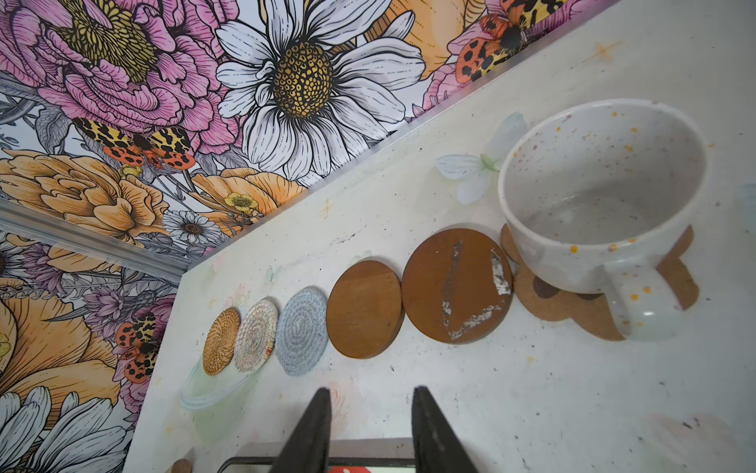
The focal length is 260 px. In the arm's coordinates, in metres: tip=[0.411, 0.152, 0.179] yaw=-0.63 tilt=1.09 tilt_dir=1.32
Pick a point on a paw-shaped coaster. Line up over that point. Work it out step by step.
Paw-shaped coaster: pixel (555, 304)
Where the gripper would land: (487, 402)
Offset right in the image ≈ 0.066 m
Offset up in the image ≈ 0.063 m
Image right, in the arm's axes = (cos(yaw), sin(yaw)) = (cos(-0.63), sin(-0.63)) = (0.808, -0.589)
Image up, in the arm's axes = (-sin(yaw), cos(yaw)) = (0.589, 0.808)
Move = offset right × image right + offset up × image up = 0.066 × (0.808, -0.589) + 0.063 × (0.589, 0.808) = (0.090, 0.012) m
Target = tip + move = (0.411, 0.152) + (0.090, 0.012) = (0.501, 0.164) m
Distance to move = √(0.090² + 0.012²) = 0.091 m
Lined up already (within 0.02 m)? 0.091 ≥ 0.02, so no
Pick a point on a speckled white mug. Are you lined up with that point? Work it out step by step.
Speckled white mug: pixel (604, 176)
Where the gripper would land: (487, 402)
Offset right in the image ≈ 0.121 m
Offset up in the image ≈ 0.136 m
Image right, in the arm's axes = (cos(yaw), sin(yaw)) = (cos(-0.63), sin(-0.63)) = (0.808, -0.589)
Image up, in the arm's axes = (-sin(yaw), cos(yaw)) = (0.589, 0.808)
Move = offset right × image right + offset up × image up = 0.121 × (0.808, -0.589) + 0.136 × (0.589, 0.808) = (0.178, 0.039) m
Target = tip + move = (0.411, 0.152) + (0.178, 0.039) = (0.589, 0.191) m
Distance to move = √(0.178² + 0.039²) = 0.182 m
Lined up (within 0.02 m)? 0.182 ≥ 0.02, so no
